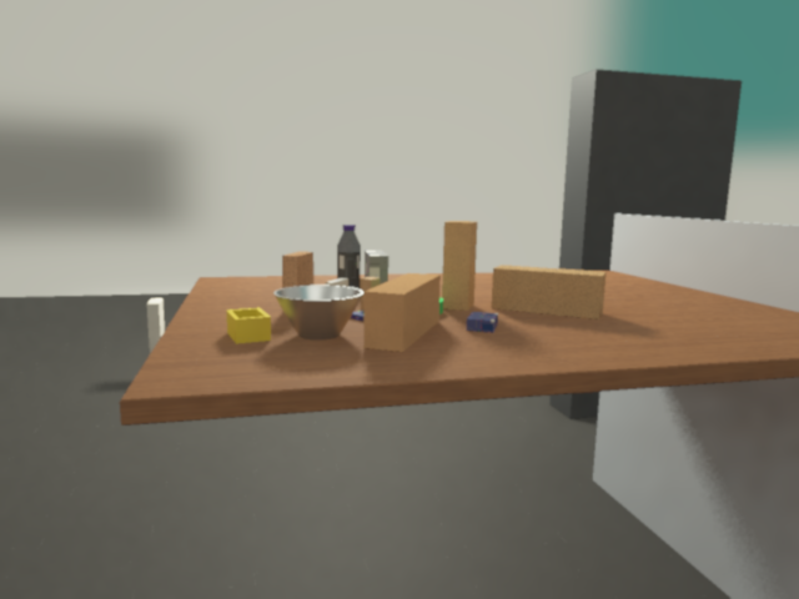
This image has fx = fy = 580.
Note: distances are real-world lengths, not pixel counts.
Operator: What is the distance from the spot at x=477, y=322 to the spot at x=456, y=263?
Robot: About 19.8 centimeters
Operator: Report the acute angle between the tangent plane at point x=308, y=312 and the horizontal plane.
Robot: About 62 degrees
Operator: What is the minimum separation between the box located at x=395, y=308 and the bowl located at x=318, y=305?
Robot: About 2.5 centimeters
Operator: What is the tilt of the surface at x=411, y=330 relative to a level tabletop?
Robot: About 90 degrees
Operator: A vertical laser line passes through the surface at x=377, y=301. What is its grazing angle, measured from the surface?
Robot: About 0 degrees
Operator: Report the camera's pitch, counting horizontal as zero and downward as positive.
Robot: About 10 degrees
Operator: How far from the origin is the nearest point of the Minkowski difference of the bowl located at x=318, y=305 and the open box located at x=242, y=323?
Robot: About 2.2 centimeters
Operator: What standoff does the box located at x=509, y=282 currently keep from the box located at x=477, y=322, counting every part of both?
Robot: About 14.2 centimeters
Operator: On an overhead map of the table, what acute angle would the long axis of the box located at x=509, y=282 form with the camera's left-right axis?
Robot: About 25 degrees
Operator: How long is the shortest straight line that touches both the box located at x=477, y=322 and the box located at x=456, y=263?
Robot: About 10.9 centimeters
